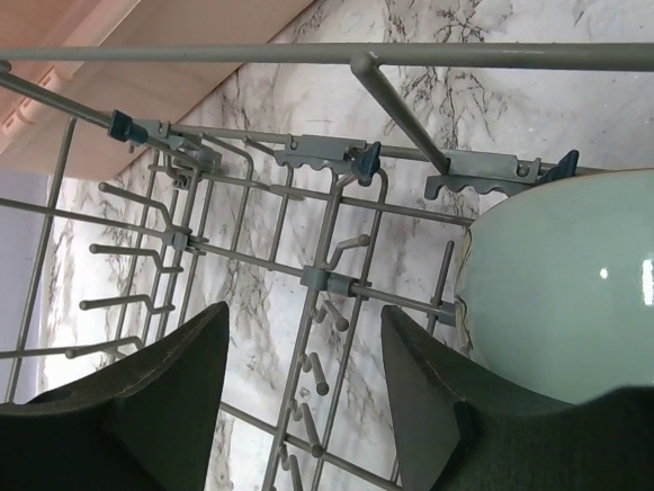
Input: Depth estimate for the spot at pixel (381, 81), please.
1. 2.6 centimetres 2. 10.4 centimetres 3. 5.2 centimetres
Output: 2
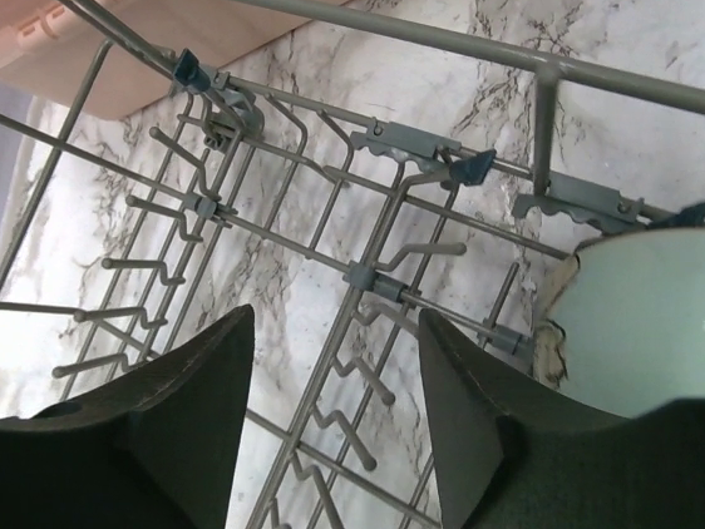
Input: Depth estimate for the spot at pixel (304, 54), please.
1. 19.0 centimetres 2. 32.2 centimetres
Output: 2
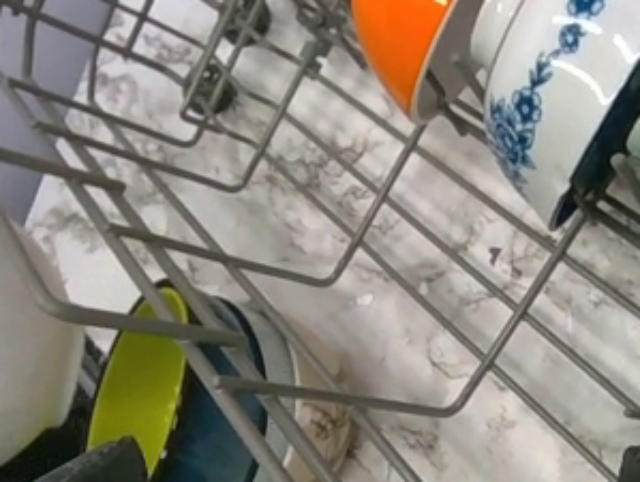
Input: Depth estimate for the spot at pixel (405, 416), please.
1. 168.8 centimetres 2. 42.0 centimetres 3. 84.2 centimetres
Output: 2
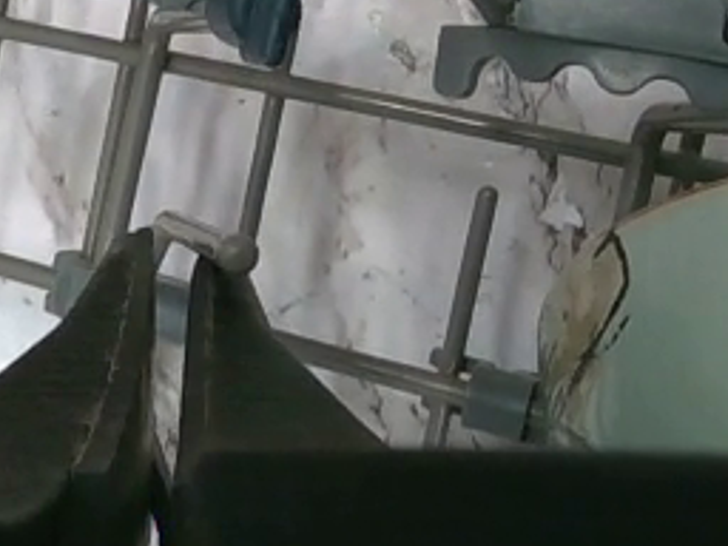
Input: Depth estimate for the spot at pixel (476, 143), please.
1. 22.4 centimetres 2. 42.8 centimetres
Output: 1
